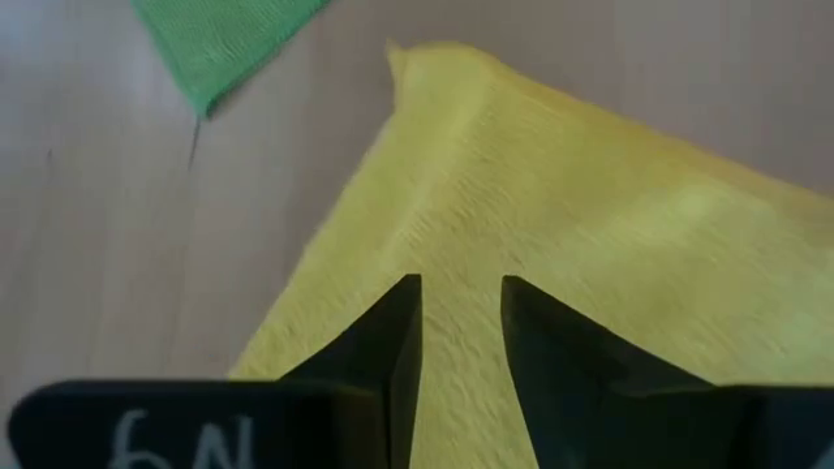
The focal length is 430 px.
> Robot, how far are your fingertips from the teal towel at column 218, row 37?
6.2 inches
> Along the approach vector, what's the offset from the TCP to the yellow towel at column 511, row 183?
1.4 inches
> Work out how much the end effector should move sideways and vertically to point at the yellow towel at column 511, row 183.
right by 0.8 inches; up by 0.9 inches
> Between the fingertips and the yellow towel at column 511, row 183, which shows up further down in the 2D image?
the fingertips
